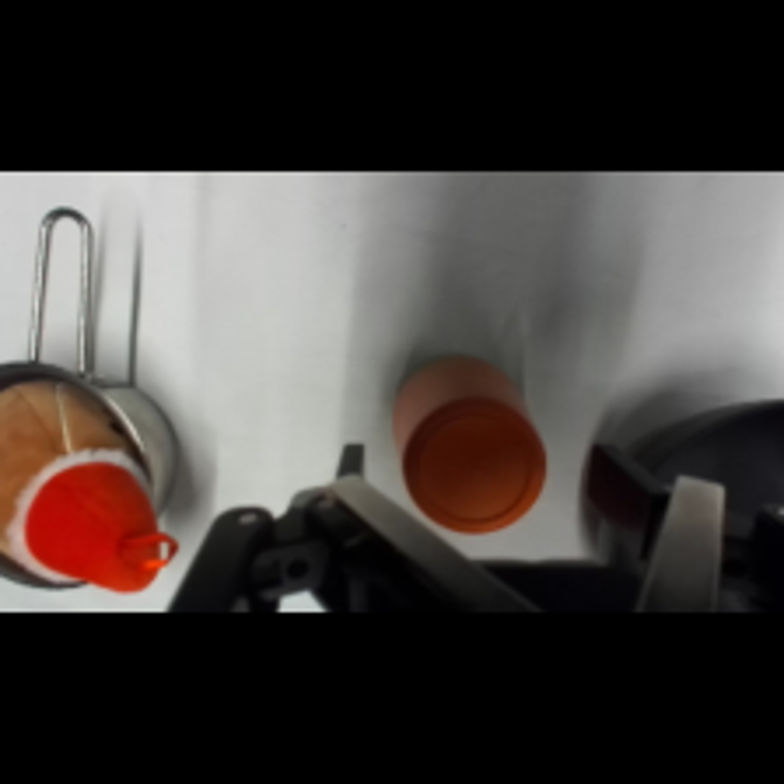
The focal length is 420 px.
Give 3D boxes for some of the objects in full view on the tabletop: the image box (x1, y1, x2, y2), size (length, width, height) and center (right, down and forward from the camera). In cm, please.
1. orange cup: [392, 357, 546, 536], [6.8, 5.8, 9.5], [3.5, 1.9, 21.8] cm

